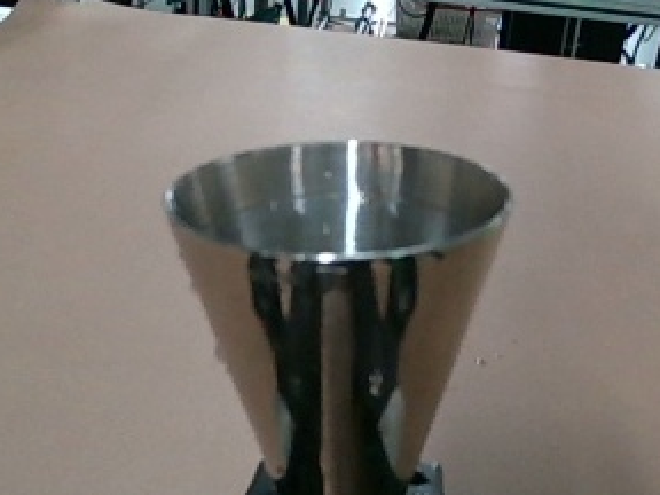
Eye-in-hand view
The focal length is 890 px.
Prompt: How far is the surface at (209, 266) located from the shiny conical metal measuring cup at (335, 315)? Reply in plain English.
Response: I get 17 mm.

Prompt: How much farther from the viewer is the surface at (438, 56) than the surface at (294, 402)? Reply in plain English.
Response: 963 mm behind.

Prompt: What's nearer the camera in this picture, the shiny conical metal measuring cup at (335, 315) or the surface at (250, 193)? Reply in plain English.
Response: The shiny conical metal measuring cup at (335, 315), by the look of it.

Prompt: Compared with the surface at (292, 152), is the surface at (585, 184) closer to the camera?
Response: No.

